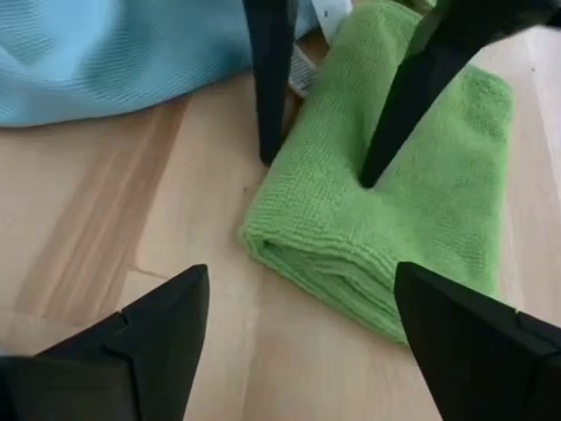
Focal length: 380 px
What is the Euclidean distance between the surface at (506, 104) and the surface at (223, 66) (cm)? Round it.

about 16 cm

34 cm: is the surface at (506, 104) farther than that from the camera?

no

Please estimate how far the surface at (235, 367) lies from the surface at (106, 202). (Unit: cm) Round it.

about 7 cm

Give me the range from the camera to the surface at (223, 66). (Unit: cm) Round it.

about 17 cm

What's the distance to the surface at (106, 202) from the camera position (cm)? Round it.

about 13 cm

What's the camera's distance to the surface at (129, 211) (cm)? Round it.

about 13 cm

